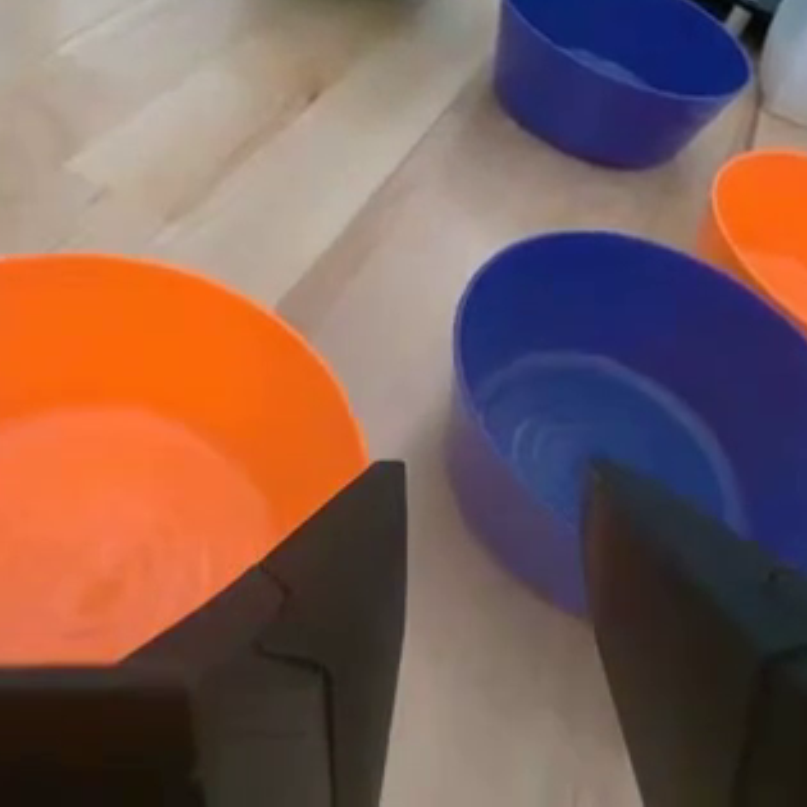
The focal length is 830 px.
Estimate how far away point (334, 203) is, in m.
0.303
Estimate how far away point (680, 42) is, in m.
0.407
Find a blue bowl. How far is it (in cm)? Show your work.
Pixel: (570, 80)
Endpoints: (503, 13), (711, 117)
Span in pixels = sqrt((711 - 503)^2 + (117 - 13)^2) = 233 px
Physical span: about 9.7 cm
Distance = focal length * physical span / span in pixels = 830 * 9.7 / 233 = 34.6 cm
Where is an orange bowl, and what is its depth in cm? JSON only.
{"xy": [39, 447], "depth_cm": 20.4}
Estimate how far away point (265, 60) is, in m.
0.353
